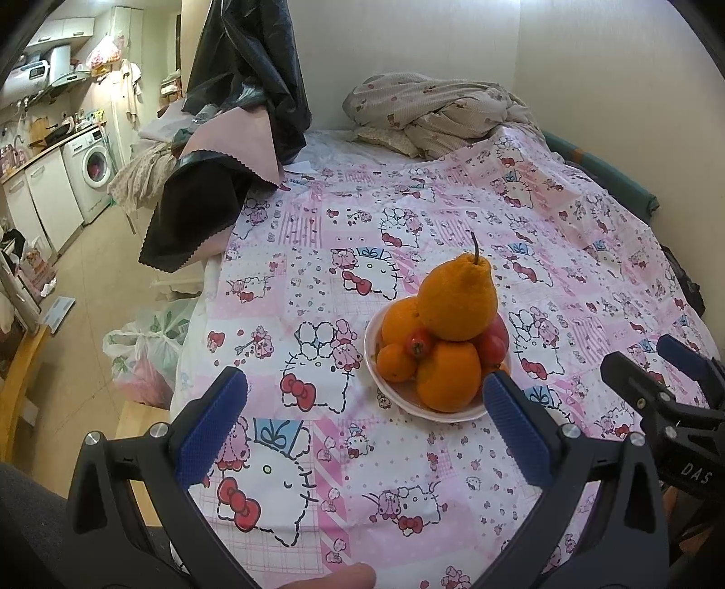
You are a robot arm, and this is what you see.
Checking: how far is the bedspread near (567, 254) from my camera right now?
Roughly 0.559 m from the viewpoint.

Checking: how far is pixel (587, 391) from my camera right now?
Roughly 0.297 m from the viewpoint.

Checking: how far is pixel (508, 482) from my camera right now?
Roughly 0.222 m from the viewpoint.

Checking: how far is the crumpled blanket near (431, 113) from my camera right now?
Roughly 0.911 m from the viewpoint.

